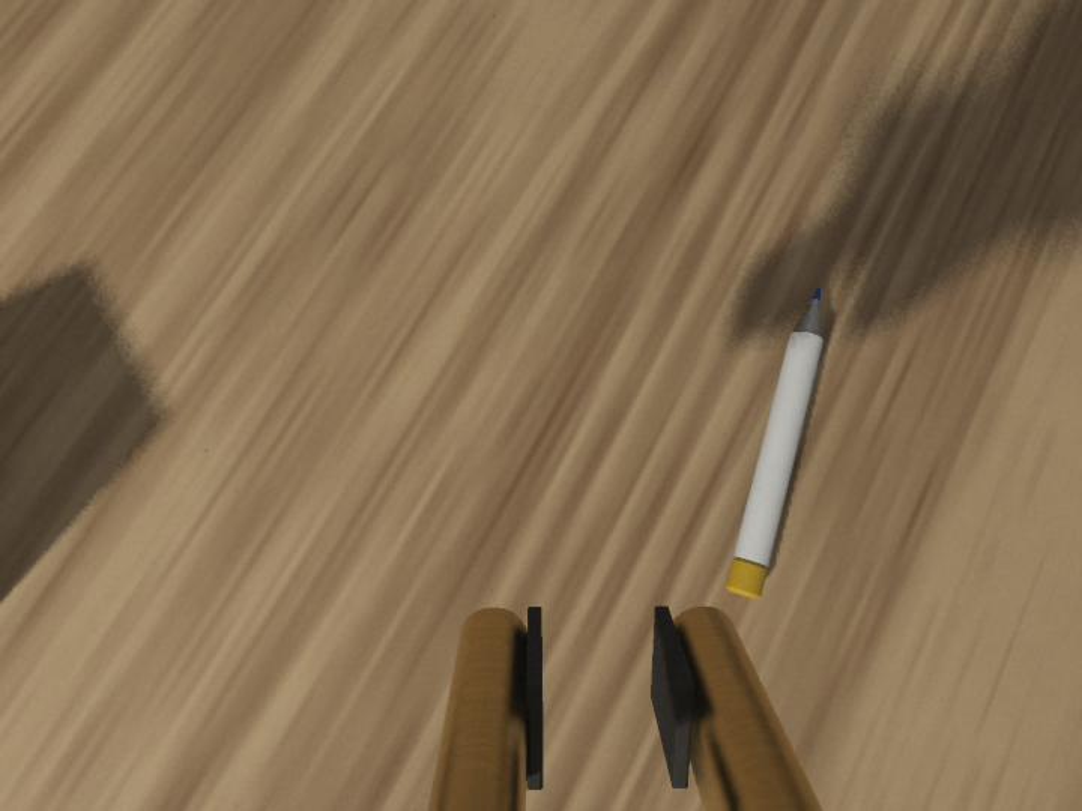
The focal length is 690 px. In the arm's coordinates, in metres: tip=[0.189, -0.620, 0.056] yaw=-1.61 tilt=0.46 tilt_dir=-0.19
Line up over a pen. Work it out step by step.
Pen: pixel (777, 455)
Spot straight below the gripper: (554, 606)
Error right in the picture: about 0.061 m
Error up in the picture: about 0.040 m
Picture right, in the arm's axes = (cos(yaw), sin(yaw)) = (cos(-1.61), sin(-1.61)) = (-0.039, -0.999)
Picture up, in the arm's axes = (-sin(yaw), cos(yaw)) = (0.999, -0.039)
Move = error right * picture right + error up * picture up = 0.061 * (-0.039, -0.999) + 0.040 * (0.999, -0.039) = (0.038, -0.062) m
Goal = tip + move = (0.189, -0.620) + (0.038, -0.062) = (0.227, -0.682) m
Length of the move = sqrt(0.038^2 + (-0.062)^2) = 0.073 m
Lined up to begin with (within 0.02 m)? 0.073 >= 0.02, so no
